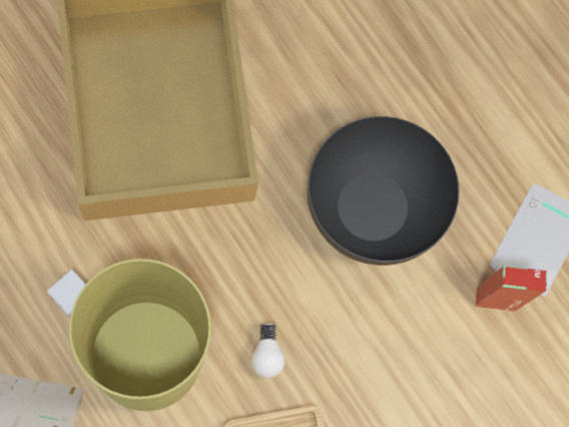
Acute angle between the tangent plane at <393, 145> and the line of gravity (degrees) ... 35
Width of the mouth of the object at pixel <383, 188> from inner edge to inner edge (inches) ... 5
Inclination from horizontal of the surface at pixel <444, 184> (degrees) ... 70
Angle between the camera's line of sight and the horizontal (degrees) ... 74
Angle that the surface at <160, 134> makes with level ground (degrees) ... 0
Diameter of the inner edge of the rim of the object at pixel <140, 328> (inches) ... 4
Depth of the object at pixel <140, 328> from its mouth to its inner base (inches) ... 5
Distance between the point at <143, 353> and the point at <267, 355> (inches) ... 4
